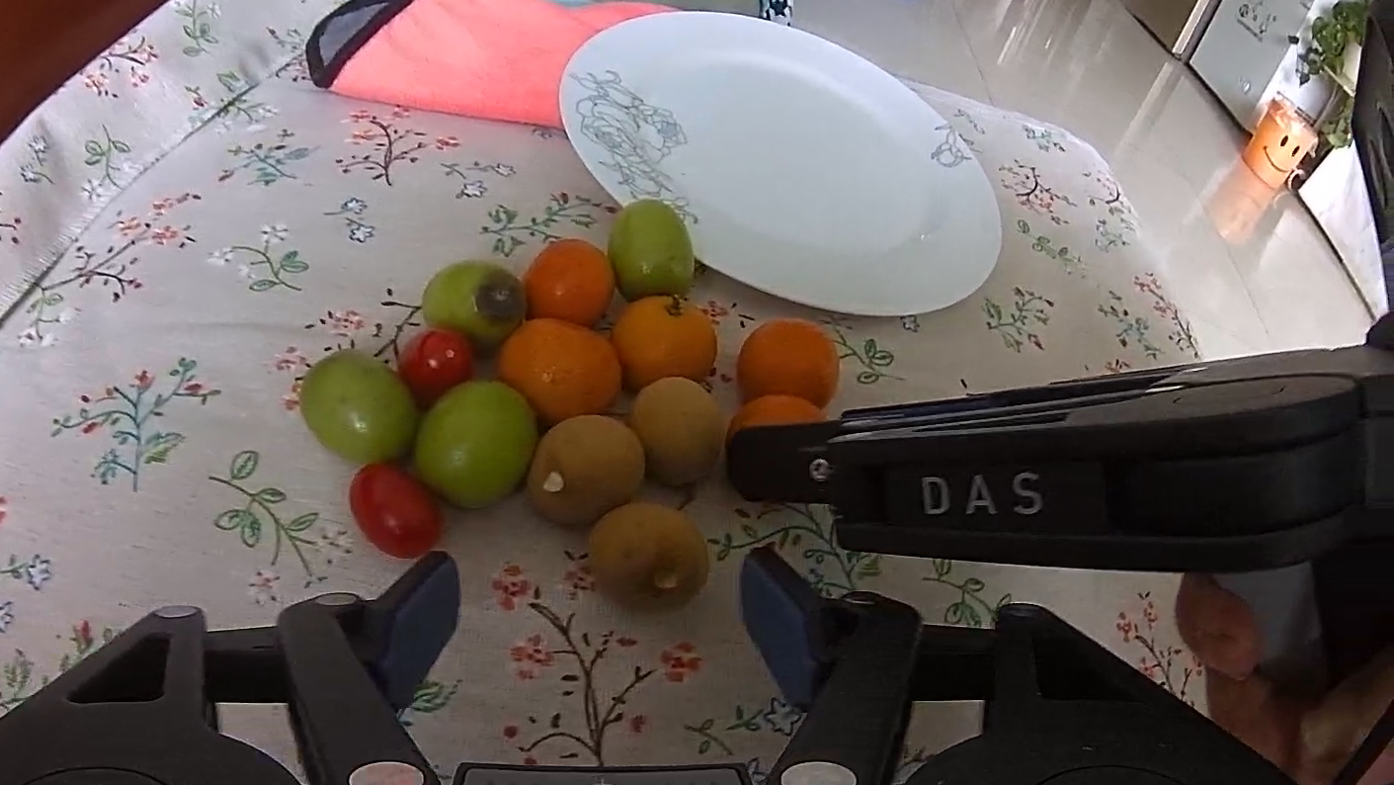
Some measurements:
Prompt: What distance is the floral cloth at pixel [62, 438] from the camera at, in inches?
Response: 7.2 in

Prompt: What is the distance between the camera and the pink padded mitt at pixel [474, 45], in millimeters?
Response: 304 mm

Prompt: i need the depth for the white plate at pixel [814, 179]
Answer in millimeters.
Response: 304 mm

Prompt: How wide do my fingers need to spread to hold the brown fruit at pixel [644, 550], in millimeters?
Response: 28 mm

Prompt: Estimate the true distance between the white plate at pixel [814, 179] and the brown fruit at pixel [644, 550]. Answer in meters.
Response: 0.204 m

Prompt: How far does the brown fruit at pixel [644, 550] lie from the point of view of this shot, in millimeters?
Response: 168 mm

